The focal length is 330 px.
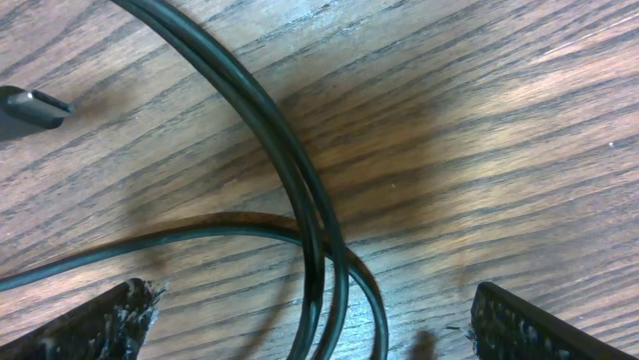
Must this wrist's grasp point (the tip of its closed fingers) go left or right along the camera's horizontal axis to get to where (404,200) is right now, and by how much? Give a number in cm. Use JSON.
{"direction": "right", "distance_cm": 2.7}

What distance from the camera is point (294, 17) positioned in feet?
0.281

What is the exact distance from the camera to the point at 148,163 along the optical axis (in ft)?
0.320

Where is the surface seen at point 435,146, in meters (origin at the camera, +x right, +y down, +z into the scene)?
(0.035, -0.009, 0.094)

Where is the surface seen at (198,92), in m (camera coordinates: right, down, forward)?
(-0.034, -0.024, 0.091)

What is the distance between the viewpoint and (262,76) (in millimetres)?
90

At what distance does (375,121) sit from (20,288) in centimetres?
13.2

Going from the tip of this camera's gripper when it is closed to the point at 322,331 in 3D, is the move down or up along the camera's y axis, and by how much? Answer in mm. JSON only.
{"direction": "down", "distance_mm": 18}

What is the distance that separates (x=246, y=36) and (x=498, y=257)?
0.101 metres

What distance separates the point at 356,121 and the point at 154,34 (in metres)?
0.061

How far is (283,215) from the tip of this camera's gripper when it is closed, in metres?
0.026

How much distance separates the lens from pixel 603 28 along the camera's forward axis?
0.276 ft

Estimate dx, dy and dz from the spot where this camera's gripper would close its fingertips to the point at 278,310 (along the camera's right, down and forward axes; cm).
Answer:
(-1.3, 1.0, 1.5)

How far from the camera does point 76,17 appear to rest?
8.7cm

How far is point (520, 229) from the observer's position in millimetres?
100

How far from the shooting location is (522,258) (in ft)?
0.336

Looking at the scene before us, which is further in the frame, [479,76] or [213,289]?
[213,289]

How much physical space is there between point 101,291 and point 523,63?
149 millimetres

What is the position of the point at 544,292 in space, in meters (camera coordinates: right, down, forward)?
(0.075, 0.037, 0.105)

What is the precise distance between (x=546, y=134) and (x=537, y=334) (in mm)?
55

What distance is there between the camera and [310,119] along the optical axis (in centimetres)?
9.3

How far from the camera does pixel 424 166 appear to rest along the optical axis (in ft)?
0.313

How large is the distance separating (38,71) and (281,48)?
70 mm

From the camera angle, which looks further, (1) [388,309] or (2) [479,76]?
(1) [388,309]
